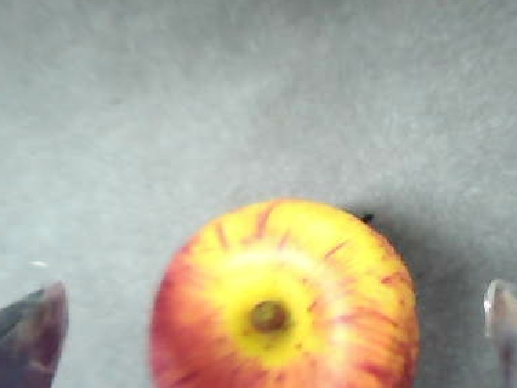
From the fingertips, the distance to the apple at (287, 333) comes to 1.1 cm.
